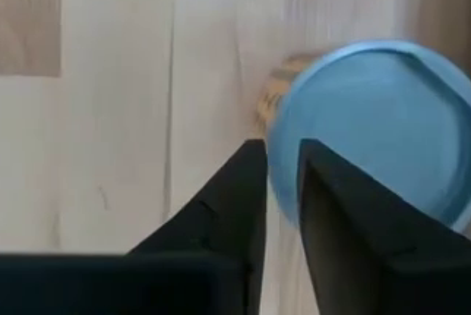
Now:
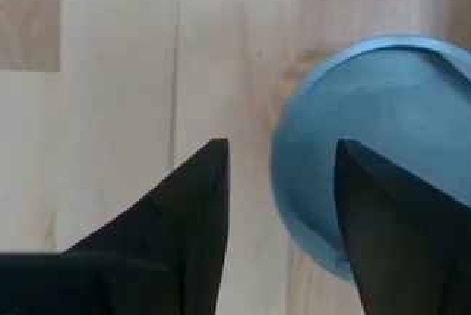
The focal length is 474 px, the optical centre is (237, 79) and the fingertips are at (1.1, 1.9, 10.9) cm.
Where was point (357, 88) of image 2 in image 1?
[342, 88]
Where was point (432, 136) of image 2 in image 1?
[412, 128]
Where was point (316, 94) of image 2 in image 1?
[306, 94]
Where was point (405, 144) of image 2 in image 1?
[384, 137]
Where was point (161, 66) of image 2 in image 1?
[157, 71]
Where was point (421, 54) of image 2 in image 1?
[398, 56]
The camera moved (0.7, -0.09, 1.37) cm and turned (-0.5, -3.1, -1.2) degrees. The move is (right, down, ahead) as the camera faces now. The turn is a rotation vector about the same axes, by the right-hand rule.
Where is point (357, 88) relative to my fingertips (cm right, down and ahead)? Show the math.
Same point in image 1: (342, 88)
Lens distortion: small
Without the rotation = (342, 88) rotated by (0.5, 3.1, 1.2) degrees = (369, 86)
Parallax in x = 369 - 357 = 12 px
Pixels from centre = 369 - 237 = 132 px
Depth = (focal length · move right - pixels from centre · move ahead) / parallax = (474 · 0.7 - 132 · 1.37) / 12 = (331.8 - 180.84) / 12 = 150.96 / 12 = 12.6 cm
Right of the camera = (x - centre x) · depth / focal length = (357 - 237) · 12.6 / 474 = 3.2 cm
Down from the camera = (y - centre y) · depth / focal length = (88 - 79) · 12.6 / 474 = 0.2 cm
Offset = (right, down, depth) - fingertips = (3.2, 0.2, 12.6) - (1.1, 1.9, 10.9) = (2.1, -1.7, 1.7) cm
Would closing now pinch that exact spot? no
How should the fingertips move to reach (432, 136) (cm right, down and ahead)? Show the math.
Same point in image 1: (412, 128)
Lens distortion: small
Without the rotation = (412, 128) rotated by (0.5, 3.1, 1.2) degrees = (441, 129)
Parallax in x = 441 - 432 = 9 px, too small to triangulate
Estimated depth ≈ 11.9 cm
Right of the camera = (x - centre x) · depth / focal length = (432 - 237) · 11.9 / 474 = 4.9 cm
Down from the camera = (y - centre y) · depth / focal length = (136 - 79) · 11.9 / 474 = 1.4 cm
Offset = (right, down, depth) - fingertips = (4.9, 1.4, 11.9) - (1.1, 1.9, 10.9) = (3.8, -0.5, 1.0) cm
Would closing now pinch that exact spot? maybe
